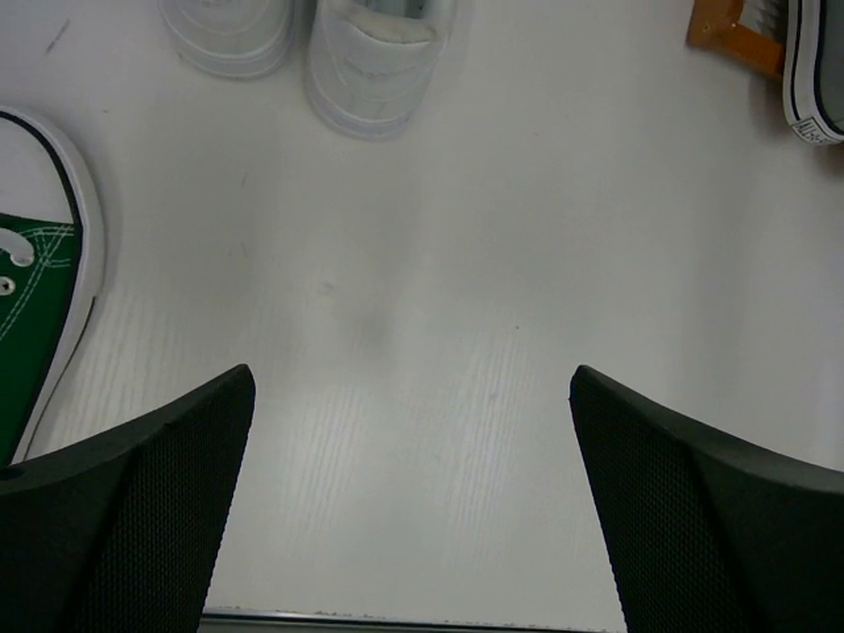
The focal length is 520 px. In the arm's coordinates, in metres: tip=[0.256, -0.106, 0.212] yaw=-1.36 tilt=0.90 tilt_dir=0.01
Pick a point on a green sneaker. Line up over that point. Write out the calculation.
Green sneaker: pixel (50, 220)
Where the gripper would land: (341, 347)
Offset right in the image ≈ -0.155 m
Offset up in the image ≈ 0.070 m
Image right, in the arm's axes = (cos(yaw), sin(yaw)) = (cos(-1.36), sin(-1.36)) = (0.209, -0.978)
Image up, in the arm's axes = (-sin(yaw), cos(yaw)) = (0.978, 0.209)
Move = offset right · image right + offset up · image up = -0.155 · (0.209, -0.978) + 0.070 · (0.978, 0.209) = (0.036, 0.166) m
New position = tip + move = (0.256, -0.106) + (0.036, 0.166) = (0.292, 0.060) m
Length of the move = √(0.036² + 0.166²) = 0.170 m
Lined up before moving (within 0.02 m)? 0.170 ≥ 0.02, so no
